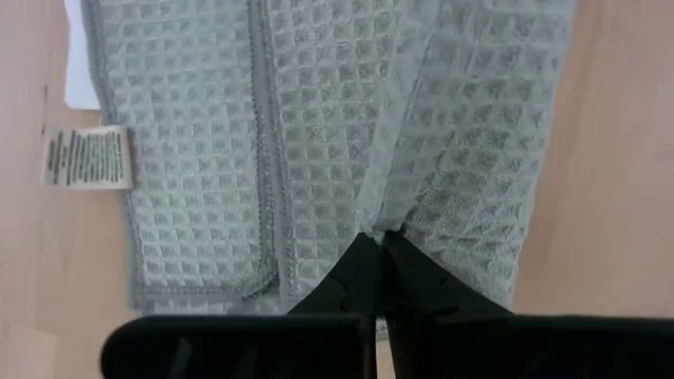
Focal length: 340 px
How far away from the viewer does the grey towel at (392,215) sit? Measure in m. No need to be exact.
It's roughly 0.11 meters from the lens.

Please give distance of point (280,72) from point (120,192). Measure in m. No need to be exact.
My estimate is 0.08 meters.

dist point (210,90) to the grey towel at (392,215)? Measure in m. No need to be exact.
Close to 0.09 meters.

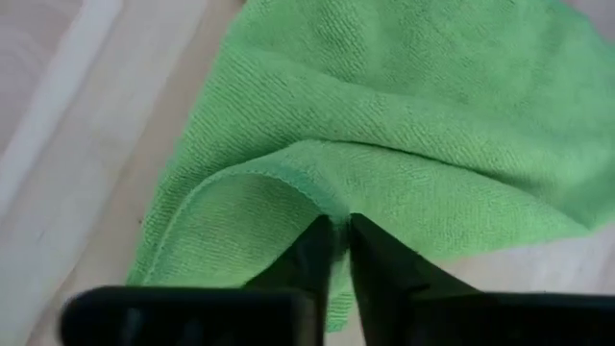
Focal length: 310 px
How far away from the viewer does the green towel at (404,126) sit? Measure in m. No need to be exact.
It's roughly 0.14 meters from the lens.

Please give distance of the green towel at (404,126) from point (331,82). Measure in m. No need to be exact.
My estimate is 0.04 meters.

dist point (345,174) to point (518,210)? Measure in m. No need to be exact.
Close to 0.09 meters.

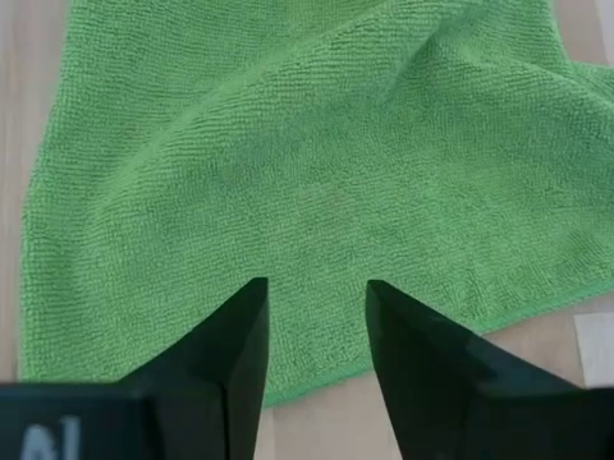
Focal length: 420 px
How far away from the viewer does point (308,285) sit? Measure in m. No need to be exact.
It's roughly 0.17 meters from the lens.

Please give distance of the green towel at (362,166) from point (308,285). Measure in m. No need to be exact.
My estimate is 0.06 meters.

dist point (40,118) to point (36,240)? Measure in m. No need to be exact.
Close to 0.05 meters.

